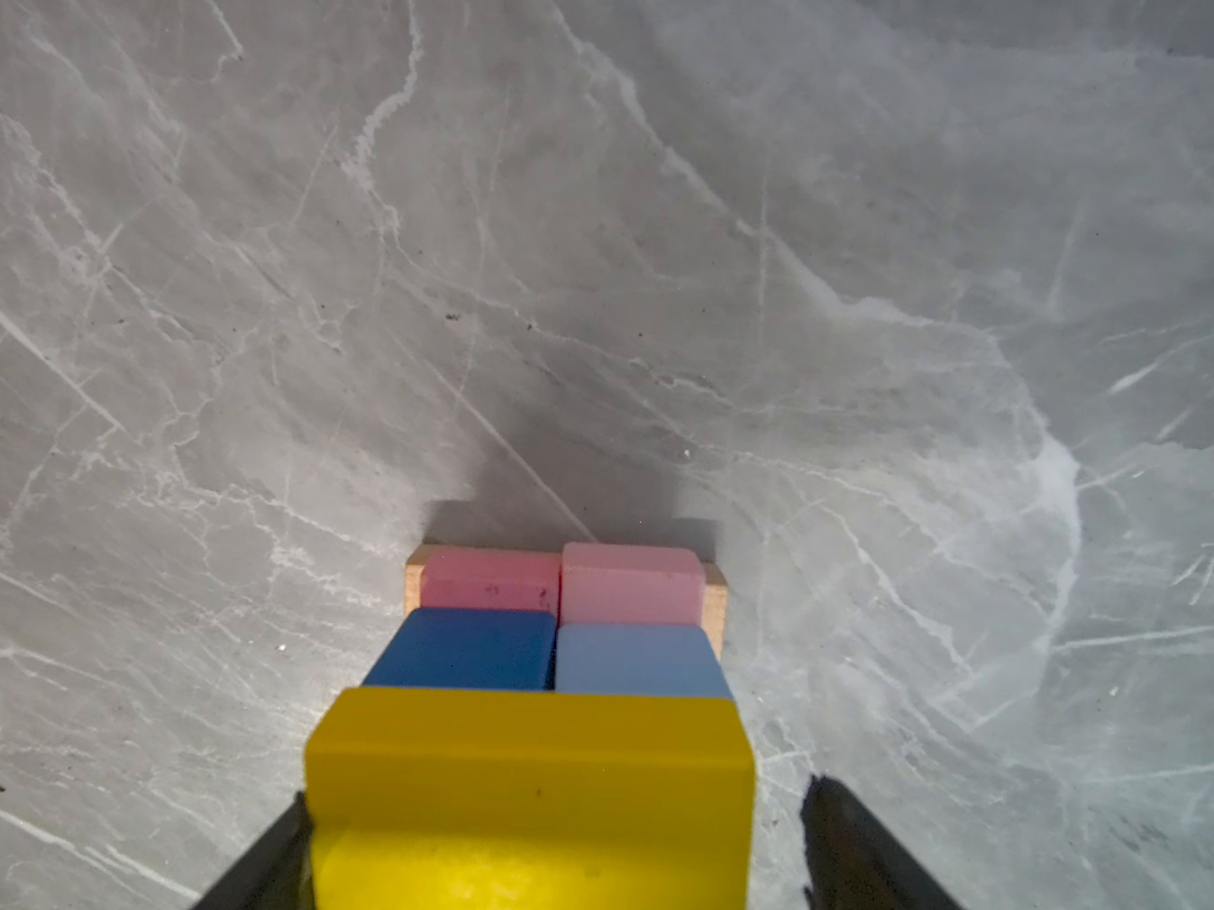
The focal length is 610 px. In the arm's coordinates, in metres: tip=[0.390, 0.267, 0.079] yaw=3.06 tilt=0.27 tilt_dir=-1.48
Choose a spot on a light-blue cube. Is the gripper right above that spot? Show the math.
Light-blue cube: at (623, 660)
Going straight down, the gripper lands at: (569, 813)
Offset right in the image ≈ 0.009 m
Offset up in the image ≈ 0.014 m
Image right, in the arm's axes = (cos(yaw), sin(yaw)) = (cos(3.06), sin(3.06)) = (-0.997, 0.082)
Image up, in the arm's axes = (-sin(yaw), cos(yaw)) = (-0.082, -0.997)
Move = offset right × image right + offset up × image up = 0.009 × (-0.997, 0.082) + 0.014 × (-0.082, -0.997) = (-0.010, -0.013) m
Target = tip + move = (0.390, 0.267) + (-0.010, -0.013) = (0.380, 0.254) m
Distance to move = √((-0.010)² + (-0.013)²) = 0.016 m
Lined up (within 0.02 m)? 0.016 < 0.02, so yes
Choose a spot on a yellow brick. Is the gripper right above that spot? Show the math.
Yellow brick: at (515, 818)
Going straight down, the gripper lands at: (569, 813)
Offset right in the image ≈ -0.008 m
Offset up in the image ≈ 0.007 m
Image right, in the arm's axes = (cos(yaw), sin(yaw)) = (cos(3.06), sin(3.06)) = (-0.997, 0.082)
Image up, in the arm's axes = (-sin(yaw), cos(yaw)) = (-0.082, -0.997)
Move = offset right × image right + offset up × image up = -0.008 × (-0.997, 0.082) + 0.007 × (-0.082, -0.997) = (0.007, -0.008) m
Target = tip + move = (0.390, 0.267) + (0.007, -0.008) = (0.397, 0.259) m
Distance to move = √(0.007² + (-0.008)²) = 0.011 m
Lined up (within 0.02 m)? 0.011 < 0.02, so yes
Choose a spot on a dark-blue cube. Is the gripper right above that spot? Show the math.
Dark-blue cube: at (454, 650)
Going straight down, the gripper lands at: (569, 813)
Offset right in the image ≈ -0.021 m
Offset up in the image ≈ 0.015 m
Image right, in the arm's axes = (cos(yaw), sin(yaw)) = (cos(3.06), sin(3.06)) = (-0.997, 0.082)
Image up, in the arm's axes = (-sin(yaw), cos(yaw)) = (-0.082, -0.997)
Move = offset right × image right + offset up × image up = -0.021 × (-0.997, 0.082) + 0.015 × (-0.082, -0.997) = (0.020, -0.017) m
Target = tip + move = (0.390, 0.267) + (0.020, -0.017) = (0.410, 0.250) m
Distance to move = √(0.020² + (-0.017)²) = 0.026 m
Lined up (within 0.02 m)? 0.026 ≥ 0.02, so no
